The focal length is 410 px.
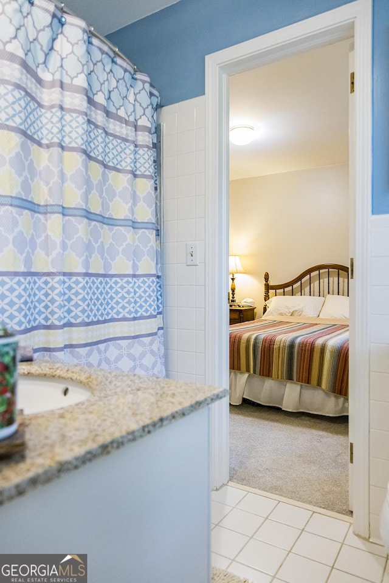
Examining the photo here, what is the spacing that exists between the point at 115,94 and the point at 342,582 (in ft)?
7.29

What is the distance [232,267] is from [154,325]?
12.1ft

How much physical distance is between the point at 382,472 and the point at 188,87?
6.71ft

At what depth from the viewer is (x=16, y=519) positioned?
0.50m

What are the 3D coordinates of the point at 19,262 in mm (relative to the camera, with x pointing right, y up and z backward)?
(-621, 105, -1446)

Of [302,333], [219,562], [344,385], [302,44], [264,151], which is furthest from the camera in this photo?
[264,151]

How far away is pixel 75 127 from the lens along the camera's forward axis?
65.1 inches

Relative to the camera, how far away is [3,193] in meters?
1.40

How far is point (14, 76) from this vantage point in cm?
142

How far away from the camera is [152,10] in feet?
7.39

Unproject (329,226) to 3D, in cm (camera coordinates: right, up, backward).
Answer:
(171, 82, -513)

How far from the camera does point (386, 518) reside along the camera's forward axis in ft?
3.63

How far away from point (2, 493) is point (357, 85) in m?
1.88

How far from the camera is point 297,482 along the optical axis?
7.07 ft

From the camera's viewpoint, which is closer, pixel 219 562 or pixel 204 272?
pixel 219 562

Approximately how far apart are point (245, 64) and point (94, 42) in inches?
28.6

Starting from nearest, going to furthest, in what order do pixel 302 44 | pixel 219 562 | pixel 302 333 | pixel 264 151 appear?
pixel 219 562
pixel 302 44
pixel 302 333
pixel 264 151

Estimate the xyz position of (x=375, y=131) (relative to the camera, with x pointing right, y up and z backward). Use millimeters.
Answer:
(738, 654, -1661)

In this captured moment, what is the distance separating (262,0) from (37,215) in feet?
4.83

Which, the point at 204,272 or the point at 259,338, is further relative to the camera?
the point at 259,338

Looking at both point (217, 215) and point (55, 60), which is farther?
point (217, 215)

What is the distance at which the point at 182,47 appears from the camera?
7.12 ft

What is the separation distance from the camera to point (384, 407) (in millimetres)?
1644
